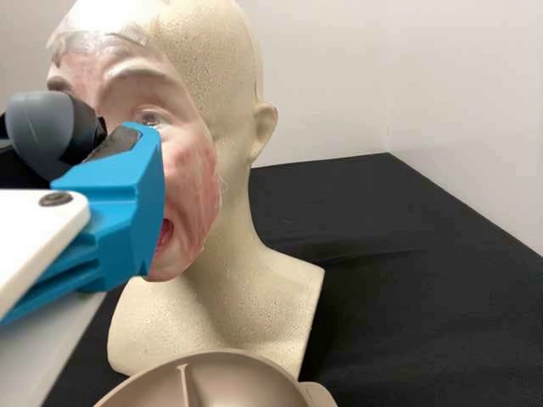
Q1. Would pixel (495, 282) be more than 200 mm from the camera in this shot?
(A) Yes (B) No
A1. A

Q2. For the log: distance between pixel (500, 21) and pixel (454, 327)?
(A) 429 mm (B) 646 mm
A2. A

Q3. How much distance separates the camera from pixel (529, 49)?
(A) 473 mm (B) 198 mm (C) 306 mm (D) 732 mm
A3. A

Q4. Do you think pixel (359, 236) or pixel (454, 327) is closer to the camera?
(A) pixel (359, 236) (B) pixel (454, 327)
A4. B

